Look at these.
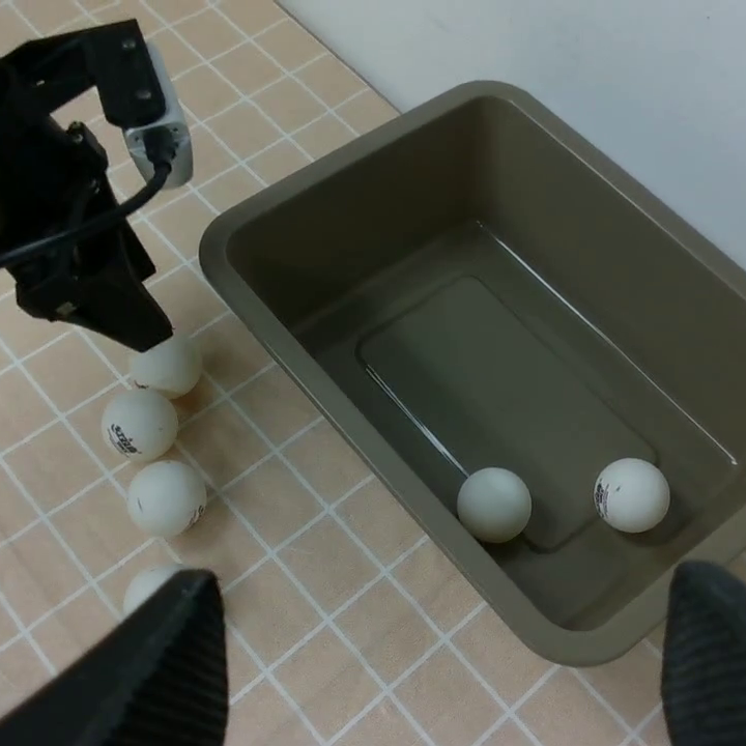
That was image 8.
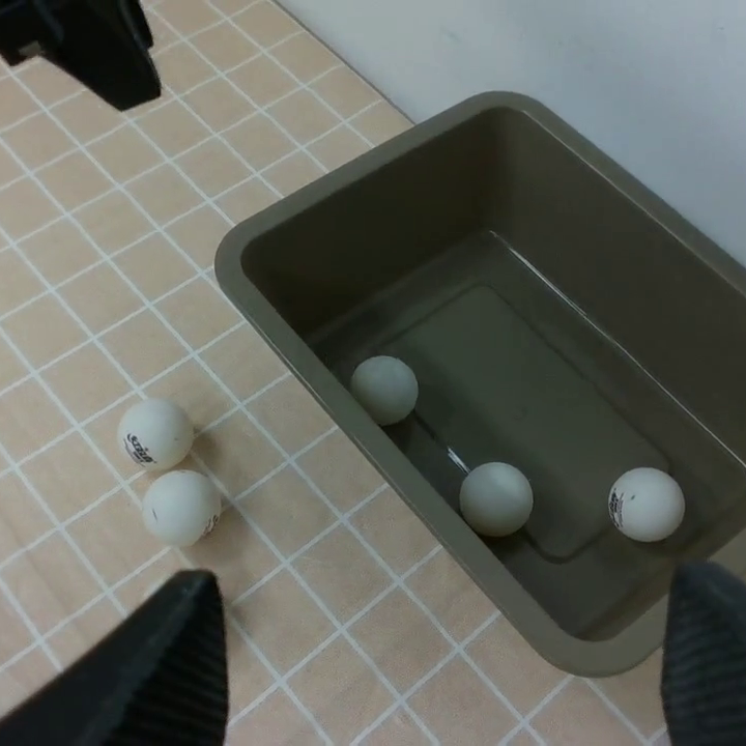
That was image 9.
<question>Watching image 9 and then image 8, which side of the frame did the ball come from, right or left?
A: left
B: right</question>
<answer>B</answer>
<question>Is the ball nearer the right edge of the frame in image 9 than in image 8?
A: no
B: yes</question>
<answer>B</answer>
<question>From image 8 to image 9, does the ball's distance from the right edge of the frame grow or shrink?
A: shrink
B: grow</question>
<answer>A</answer>
